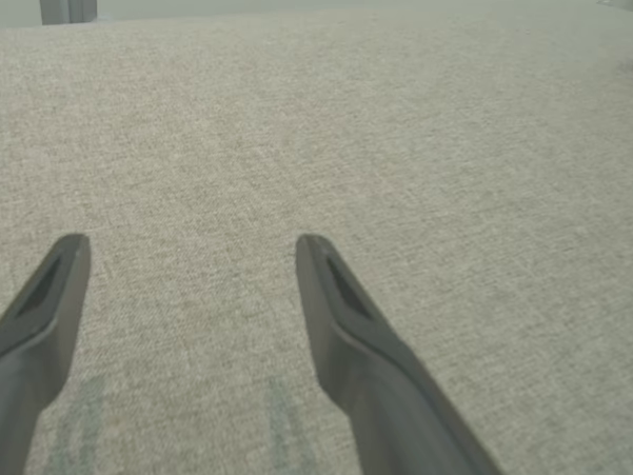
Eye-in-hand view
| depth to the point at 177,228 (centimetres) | 16.5 |
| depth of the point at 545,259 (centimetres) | 20.1 |
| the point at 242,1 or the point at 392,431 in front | point at 392,431 |
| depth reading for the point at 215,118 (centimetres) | 22.0 |
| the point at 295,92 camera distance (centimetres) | 25.4 |
